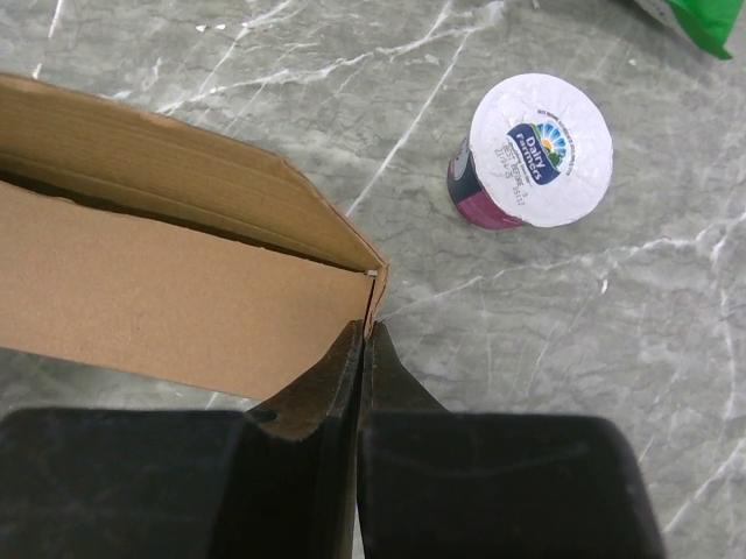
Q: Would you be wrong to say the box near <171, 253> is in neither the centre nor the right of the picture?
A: no
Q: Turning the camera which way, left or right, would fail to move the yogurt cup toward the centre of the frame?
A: left
